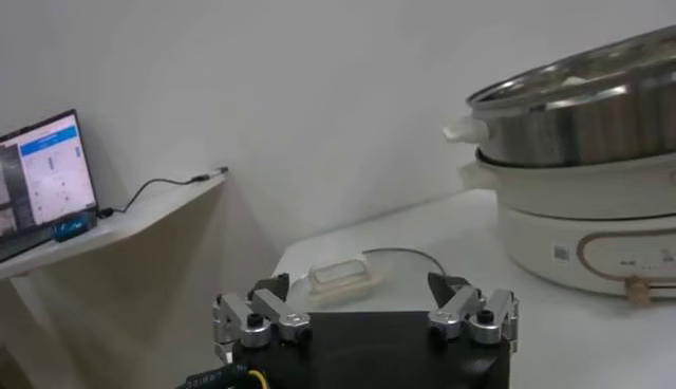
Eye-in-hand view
Q1. Tell me the distance from the viewpoint to the point at column 97, row 32. (in inches)
A1. Close to 28.7 inches.

Q2. Tell me how far it is between the point at column 58, row 246 and the point at column 97, row 32. (in inches)
A2. Just about 19.1 inches.

Q3. I need to know which is nearer the camera, the point at column 329, row 302 or the point at column 68, row 211.
A3. The point at column 329, row 302 is closer.

Q4. Range to the point at column 152, row 264 in inches?
A4. It's about 34.6 inches away.

Q5. The point at column 164, row 26 — depth in inches?
A5. Around 28.1 inches.

Q6. Is the point at column 58, row 246 out past 10 inches from the camera?
A6. yep

Q7. how far away is the point at column 250, row 55 from the point at column 152, row 264
(in inches)
A7. Somewhere around 22.6 inches.

Q8. Check whether the distance from the camera to the point at column 250, row 55 is below 10 inches.
A8. nope

